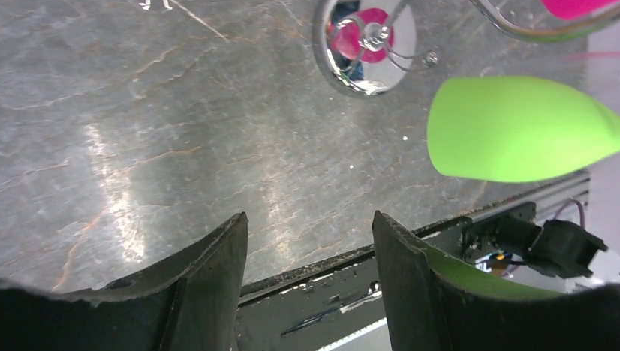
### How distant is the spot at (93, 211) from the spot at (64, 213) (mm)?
23 mm

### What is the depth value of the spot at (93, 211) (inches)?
12.9 in

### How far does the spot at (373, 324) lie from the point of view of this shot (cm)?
51.7 cm

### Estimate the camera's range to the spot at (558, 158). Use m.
0.206 m

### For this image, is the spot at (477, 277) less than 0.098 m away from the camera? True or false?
True

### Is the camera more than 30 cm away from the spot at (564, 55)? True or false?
True

